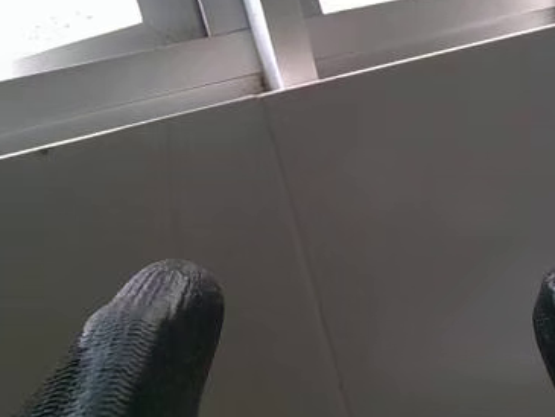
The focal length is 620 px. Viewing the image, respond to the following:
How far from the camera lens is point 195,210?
23.2 centimetres

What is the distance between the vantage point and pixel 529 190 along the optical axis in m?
0.268

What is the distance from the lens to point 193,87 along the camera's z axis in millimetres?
316

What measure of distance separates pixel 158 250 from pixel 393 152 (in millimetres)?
100

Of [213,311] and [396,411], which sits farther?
[396,411]

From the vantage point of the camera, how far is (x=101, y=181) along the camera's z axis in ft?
0.733

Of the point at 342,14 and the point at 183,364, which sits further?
the point at 342,14

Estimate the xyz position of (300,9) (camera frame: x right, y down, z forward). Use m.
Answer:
(0.011, -0.095, 0.299)

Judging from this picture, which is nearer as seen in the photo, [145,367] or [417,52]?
[145,367]

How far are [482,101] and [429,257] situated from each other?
2.80 inches

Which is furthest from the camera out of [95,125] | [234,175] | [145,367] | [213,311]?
[95,125]

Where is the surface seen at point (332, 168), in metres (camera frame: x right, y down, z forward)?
(0.022, -0.016, 0.245)

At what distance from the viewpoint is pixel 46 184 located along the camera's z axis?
0.220 meters

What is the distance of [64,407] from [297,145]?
0.604ft

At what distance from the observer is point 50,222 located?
0.221m

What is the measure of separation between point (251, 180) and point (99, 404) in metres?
0.175

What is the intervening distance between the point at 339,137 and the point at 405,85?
36 millimetres

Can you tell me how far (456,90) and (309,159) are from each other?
72 mm

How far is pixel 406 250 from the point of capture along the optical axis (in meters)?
0.255

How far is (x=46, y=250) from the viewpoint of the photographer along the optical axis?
221 millimetres

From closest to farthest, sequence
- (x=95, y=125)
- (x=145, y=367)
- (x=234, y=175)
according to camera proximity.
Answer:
(x=145, y=367), (x=234, y=175), (x=95, y=125)

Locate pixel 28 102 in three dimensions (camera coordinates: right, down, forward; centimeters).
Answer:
(-11.4, -4.9, 29.9)

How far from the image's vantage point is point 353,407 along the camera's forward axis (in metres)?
0.255
